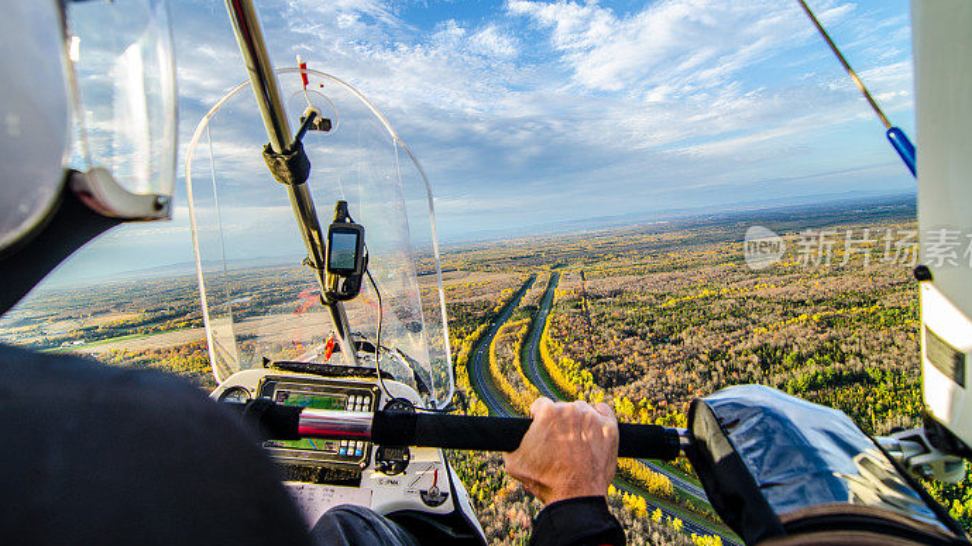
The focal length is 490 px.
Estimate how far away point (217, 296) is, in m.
0.840
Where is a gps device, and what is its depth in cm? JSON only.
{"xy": [344, 257], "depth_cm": 80.4}
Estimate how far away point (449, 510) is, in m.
0.668
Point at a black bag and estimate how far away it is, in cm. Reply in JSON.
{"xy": [830, 507], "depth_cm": 38.9}
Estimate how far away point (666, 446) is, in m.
0.494
